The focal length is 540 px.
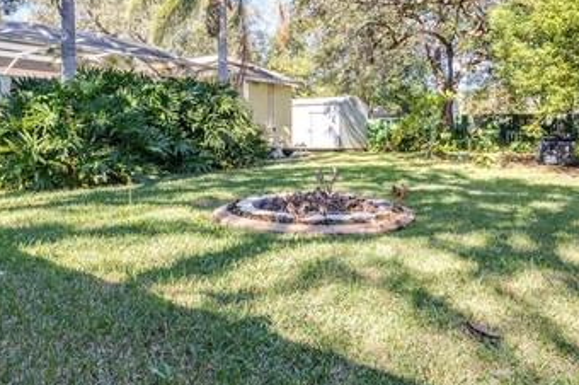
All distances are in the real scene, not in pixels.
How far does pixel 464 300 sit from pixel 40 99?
751cm

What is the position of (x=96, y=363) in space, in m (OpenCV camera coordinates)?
(-0.82, 0.72, 2.36)

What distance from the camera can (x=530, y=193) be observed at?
772 cm

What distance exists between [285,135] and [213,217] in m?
14.3

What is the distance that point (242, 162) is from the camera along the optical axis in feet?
39.5

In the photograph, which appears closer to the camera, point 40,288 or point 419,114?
point 40,288

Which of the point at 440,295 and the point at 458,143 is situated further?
the point at 458,143

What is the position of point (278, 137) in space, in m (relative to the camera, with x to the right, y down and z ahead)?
(-0.37, -1.95, 18.73)

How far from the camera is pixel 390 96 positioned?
22763mm

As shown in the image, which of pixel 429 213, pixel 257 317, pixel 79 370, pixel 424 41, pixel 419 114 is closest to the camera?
pixel 79 370

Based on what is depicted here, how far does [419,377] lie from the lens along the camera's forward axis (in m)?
2.26

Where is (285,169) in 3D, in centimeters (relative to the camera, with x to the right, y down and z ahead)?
(-8, -49, 1106)

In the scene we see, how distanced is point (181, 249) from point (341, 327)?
191cm

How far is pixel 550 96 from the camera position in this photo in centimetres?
1072

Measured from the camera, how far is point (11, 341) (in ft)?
8.46

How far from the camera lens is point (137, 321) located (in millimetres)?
2827

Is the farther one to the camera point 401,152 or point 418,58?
point 418,58

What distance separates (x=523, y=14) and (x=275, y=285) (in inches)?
407

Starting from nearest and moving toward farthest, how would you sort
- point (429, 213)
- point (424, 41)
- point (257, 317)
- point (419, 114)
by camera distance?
1. point (257, 317)
2. point (429, 213)
3. point (419, 114)
4. point (424, 41)

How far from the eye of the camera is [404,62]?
21406 mm

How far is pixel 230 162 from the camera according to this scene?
11.7m

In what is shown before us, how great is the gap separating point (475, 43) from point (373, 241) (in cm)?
1501

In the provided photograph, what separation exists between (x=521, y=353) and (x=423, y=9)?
50.8 feet
